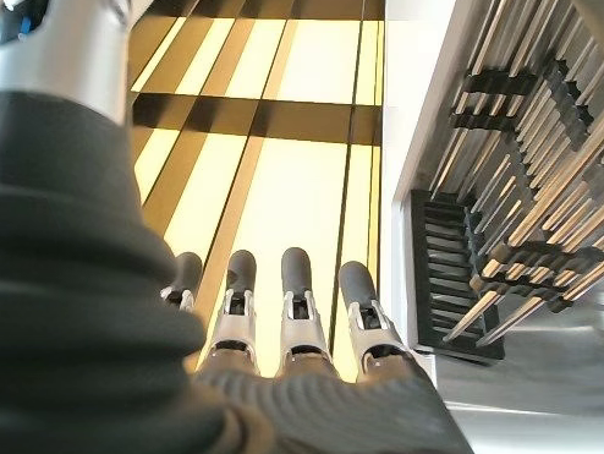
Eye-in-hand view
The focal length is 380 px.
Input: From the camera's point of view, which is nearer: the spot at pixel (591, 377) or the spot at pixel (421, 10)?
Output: The spot at pixel (591, 377).
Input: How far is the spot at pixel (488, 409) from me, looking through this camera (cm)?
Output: 42.5 cm.
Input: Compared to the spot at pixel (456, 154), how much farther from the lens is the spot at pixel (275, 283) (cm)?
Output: 18.7 cm.
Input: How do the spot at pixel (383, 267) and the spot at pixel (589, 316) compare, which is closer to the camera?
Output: The spot at pixel (589, 316).
